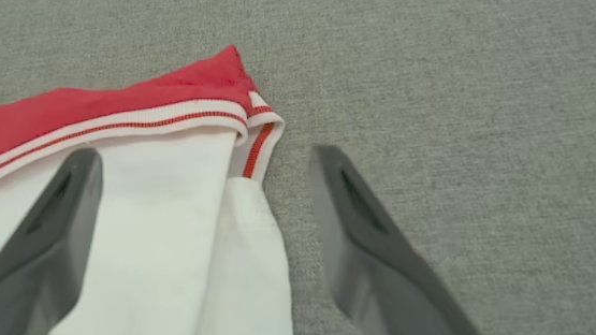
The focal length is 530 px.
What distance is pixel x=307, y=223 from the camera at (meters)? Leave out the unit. 0.18
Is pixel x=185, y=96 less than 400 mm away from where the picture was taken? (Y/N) Y
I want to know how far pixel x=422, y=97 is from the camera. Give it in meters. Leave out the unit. 0.21
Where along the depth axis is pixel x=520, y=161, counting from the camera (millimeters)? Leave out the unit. 194
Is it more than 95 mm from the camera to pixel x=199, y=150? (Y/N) Y
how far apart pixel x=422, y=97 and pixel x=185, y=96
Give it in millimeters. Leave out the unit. 90
